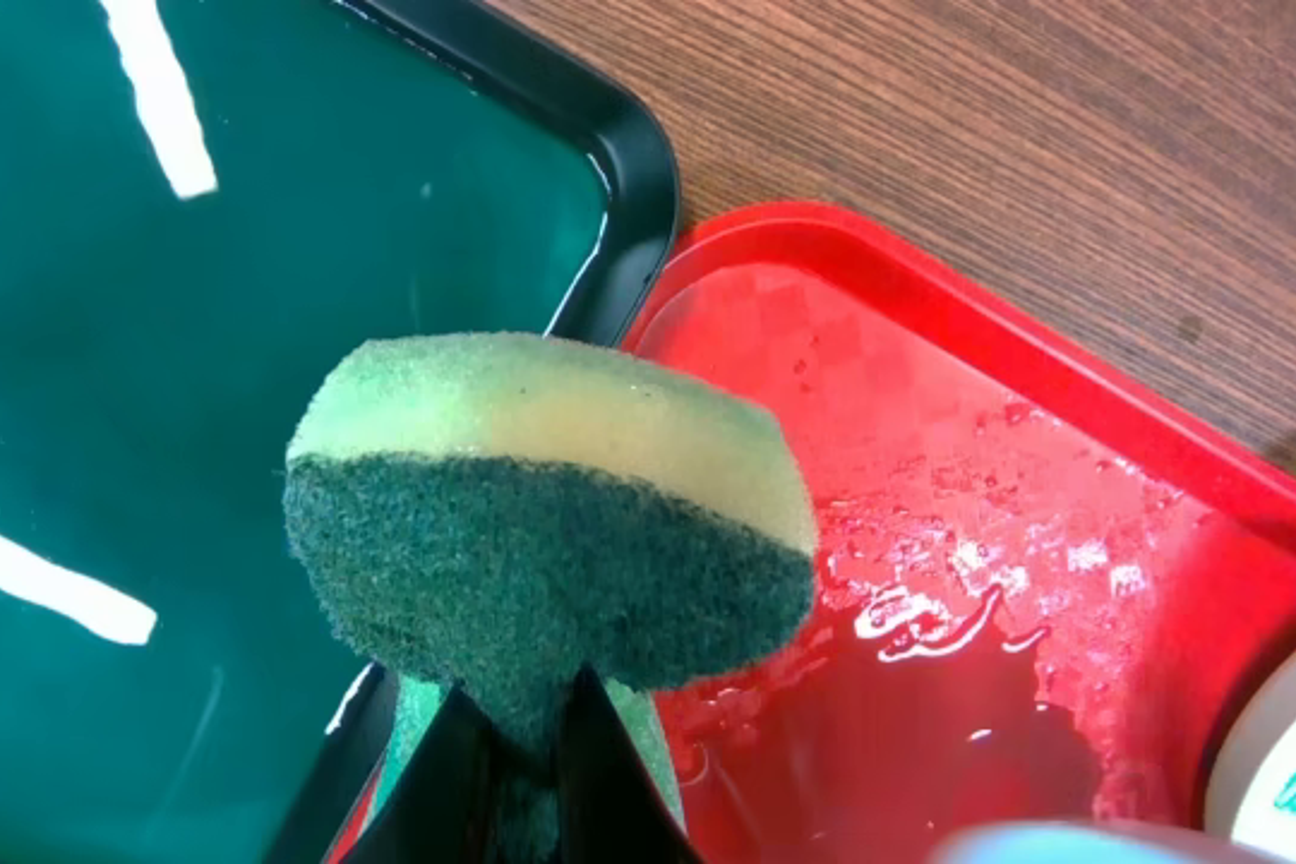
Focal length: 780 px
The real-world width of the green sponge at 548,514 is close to 2.1 inches.
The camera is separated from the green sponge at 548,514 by 3.0 inches.
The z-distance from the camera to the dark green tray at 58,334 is 7.4 inches.
